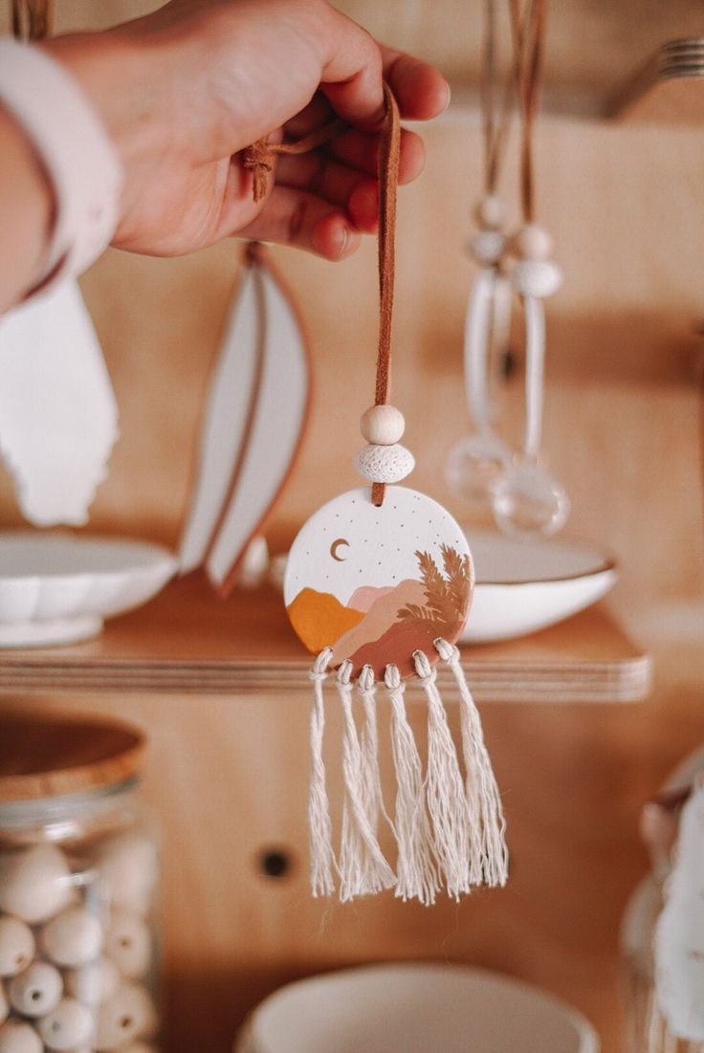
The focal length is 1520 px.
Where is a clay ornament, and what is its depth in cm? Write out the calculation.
Location: (385, 636)
Edge pixels: (385, 86), (410, 895)
Size in the image = √((410 − 385)² + (895 − 86)²) = 809 px
Real size ≈ 25.4 cm
Depth = focal length × real size ÷ size in the image = 1520 × 25.4 ÷ 809 = 47.7 cm
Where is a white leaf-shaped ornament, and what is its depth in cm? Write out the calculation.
Location: (247, 427)
Edge pixels: (215, 581), (275, 278)
Size in the image = √((275 − 215)² + (581 − 278)²) = 309 px
Real size ≈ 13.9 cm
Depth = focal length × real size ÷ size in the image = 1520 × 13.9 ÷ 309 = 68.4 cm
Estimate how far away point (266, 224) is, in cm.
57.0
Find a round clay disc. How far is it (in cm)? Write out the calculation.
Location: (379, 580)
Edge pixels: (288, 611), (467, 550)
Size in the image = √((467 − 288)² + (611 − 550)²) = 189 px
Real size ≈ 5.9 cm
Depth = focal length × real size ÷ size in the image = 1520 × 5.9 ÷ 189 = 47.4 cm
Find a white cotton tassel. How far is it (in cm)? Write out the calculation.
Location: (445, 788)
Edge pixels: (422, 650), (457, 897)
Size in the image = √((457 − 422)² + (897 − 650)²) = 249 px
Real size ≈ 7.8 cm
Depth = focal length × real size ÷ size in the image = 1520 × 7.8 ÷ 249 = 47.6 cm
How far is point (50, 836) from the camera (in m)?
0.641
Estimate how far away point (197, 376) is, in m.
0.730
